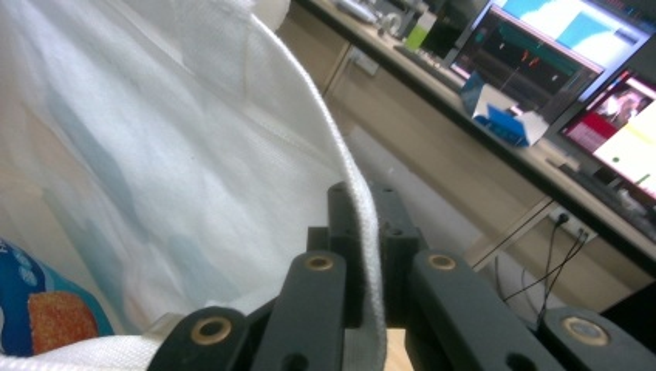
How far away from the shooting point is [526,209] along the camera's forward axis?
153.1cm

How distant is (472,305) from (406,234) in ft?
0.077

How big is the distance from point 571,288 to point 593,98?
35.23 inches

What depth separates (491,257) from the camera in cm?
168.6

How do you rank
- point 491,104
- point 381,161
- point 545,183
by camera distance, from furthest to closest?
point 381,161, point 491,104, point 545,183

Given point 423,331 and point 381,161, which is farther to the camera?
point 381,161

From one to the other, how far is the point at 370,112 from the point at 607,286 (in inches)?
52.65

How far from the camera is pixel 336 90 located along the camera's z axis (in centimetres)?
193.5

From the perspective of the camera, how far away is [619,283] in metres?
1.387

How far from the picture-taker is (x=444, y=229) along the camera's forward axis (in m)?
2.289

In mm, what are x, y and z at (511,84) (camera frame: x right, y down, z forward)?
(990, -544, 1799)

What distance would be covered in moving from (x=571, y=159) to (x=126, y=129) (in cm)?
203.4

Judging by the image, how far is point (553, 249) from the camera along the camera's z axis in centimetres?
149.4

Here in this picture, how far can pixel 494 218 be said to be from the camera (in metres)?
1.639

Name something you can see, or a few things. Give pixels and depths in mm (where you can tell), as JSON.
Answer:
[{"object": "blue packet", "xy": [31, 309]}, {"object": "cloth", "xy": [364, 232], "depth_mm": 82}]

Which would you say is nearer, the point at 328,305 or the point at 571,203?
the point at 328,305

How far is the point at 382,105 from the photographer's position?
179.1 cm

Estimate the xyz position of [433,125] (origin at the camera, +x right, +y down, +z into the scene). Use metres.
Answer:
(0.528, -0.294, 1.666)
